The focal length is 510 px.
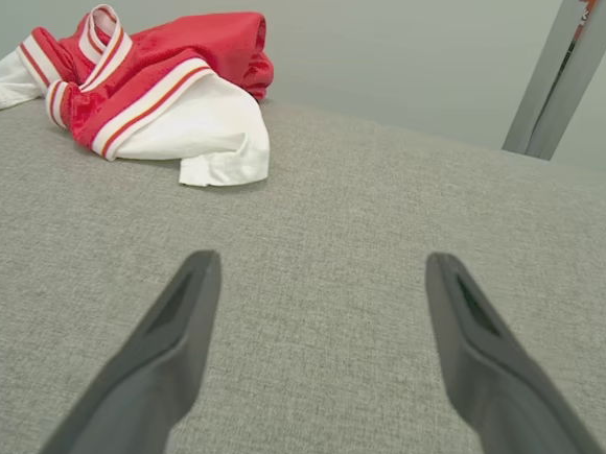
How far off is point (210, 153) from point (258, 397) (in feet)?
0.546

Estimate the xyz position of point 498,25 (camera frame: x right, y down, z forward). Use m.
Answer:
(0.256, -0.263, 0.669)

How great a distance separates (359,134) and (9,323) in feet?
0.980

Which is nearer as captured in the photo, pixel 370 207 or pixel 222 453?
pixel 222 453

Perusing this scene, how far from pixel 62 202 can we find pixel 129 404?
24.6 cm

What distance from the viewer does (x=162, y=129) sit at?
0.334 m

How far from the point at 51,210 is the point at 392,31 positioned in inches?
21.73

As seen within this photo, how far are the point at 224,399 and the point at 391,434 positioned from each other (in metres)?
0.067

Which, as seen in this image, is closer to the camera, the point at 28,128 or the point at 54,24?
the point at 28,128

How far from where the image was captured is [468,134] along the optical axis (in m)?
0.753

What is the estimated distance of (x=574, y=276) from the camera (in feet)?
0.964

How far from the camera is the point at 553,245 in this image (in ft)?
1.040

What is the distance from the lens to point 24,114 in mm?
381

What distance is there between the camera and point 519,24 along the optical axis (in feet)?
2.177

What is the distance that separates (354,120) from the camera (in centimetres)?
46.2

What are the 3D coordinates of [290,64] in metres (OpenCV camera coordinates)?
(-0.017, -0.235, 0.745)

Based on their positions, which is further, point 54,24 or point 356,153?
point 54,24

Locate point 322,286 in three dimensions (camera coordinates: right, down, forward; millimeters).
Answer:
(10, 30, 258)

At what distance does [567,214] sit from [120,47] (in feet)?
1.181

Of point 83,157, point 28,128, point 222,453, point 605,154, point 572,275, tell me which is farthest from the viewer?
point 605,154

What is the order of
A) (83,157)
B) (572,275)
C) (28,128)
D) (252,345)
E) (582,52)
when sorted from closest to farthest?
(252,345) < (572,275) < (83,157) < (28,128) < (582,52)

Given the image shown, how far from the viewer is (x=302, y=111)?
45.7 cm

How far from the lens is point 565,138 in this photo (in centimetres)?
73.4
